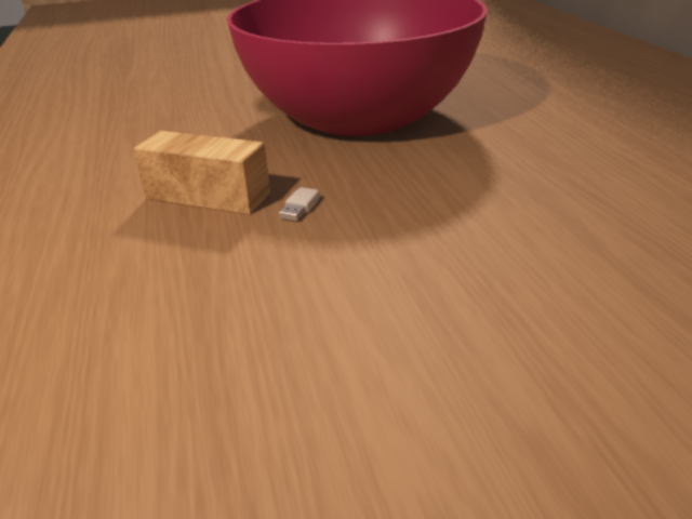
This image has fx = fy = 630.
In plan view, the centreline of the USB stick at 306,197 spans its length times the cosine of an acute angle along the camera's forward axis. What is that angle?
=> 22 degrees
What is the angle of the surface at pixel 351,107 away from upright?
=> 30 degrees
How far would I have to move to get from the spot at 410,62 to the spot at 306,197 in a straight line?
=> 12 centimeters
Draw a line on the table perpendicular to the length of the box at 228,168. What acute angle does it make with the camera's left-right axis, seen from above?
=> 69 degrees
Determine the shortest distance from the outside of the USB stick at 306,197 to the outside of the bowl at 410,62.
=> 7 centimeters
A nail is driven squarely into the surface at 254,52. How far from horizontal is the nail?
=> 8 degrees
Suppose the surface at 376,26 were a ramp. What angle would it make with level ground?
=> 69 degrees
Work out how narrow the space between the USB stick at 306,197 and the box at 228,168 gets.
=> 2 centimeters
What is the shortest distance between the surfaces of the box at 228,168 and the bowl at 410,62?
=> 6 centimeters
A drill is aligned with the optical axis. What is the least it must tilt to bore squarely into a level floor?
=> 57 degrees
